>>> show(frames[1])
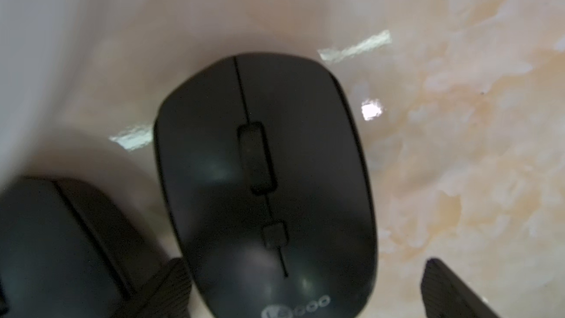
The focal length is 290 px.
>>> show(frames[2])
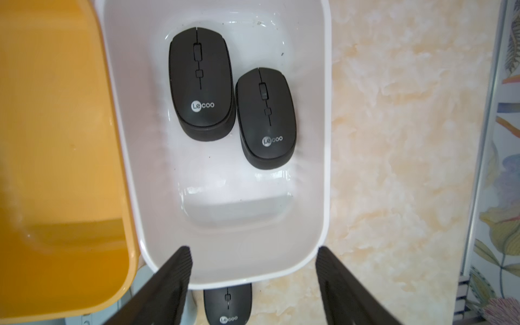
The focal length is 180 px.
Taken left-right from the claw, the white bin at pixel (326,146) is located 2 in right.
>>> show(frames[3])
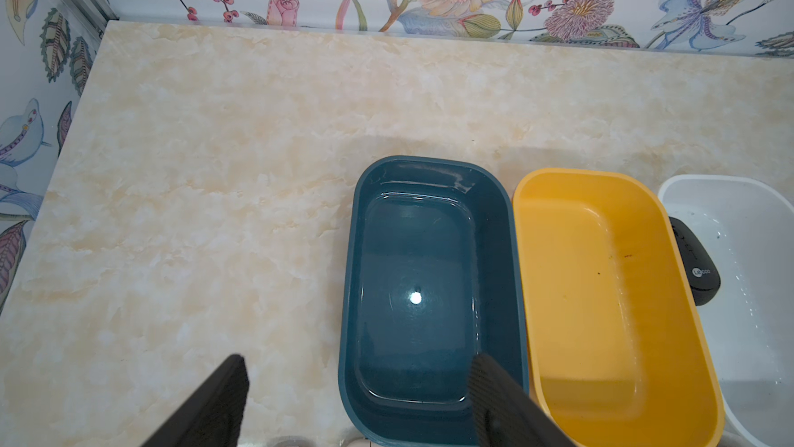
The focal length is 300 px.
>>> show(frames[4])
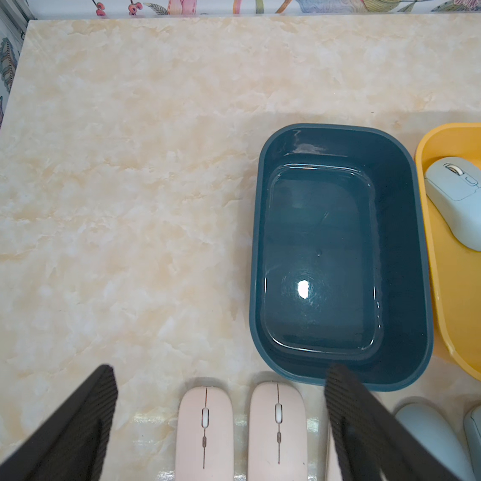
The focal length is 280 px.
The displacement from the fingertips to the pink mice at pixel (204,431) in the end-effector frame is 1 in left, 8 in down and 4 in forward.
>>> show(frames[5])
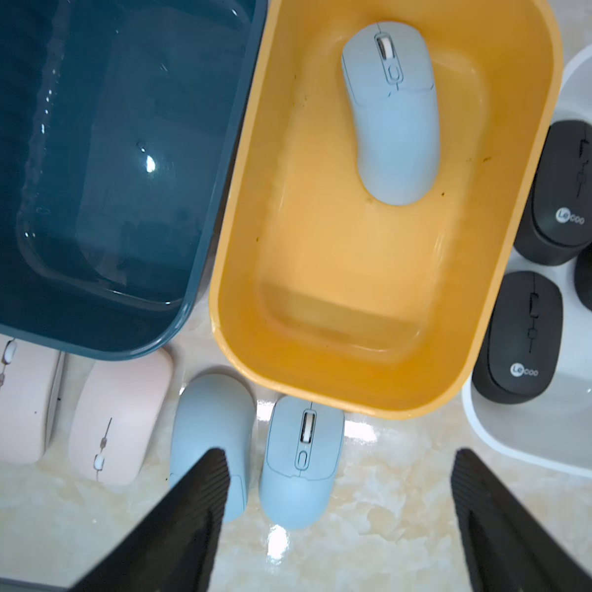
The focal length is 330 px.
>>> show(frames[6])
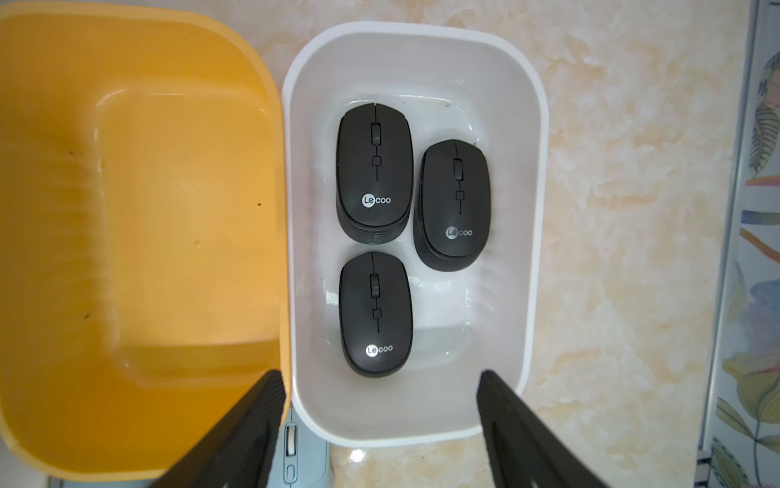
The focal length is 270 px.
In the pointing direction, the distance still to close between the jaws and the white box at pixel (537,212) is 4 in.
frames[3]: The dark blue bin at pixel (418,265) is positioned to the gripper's right.
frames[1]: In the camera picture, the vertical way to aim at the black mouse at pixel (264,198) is up.
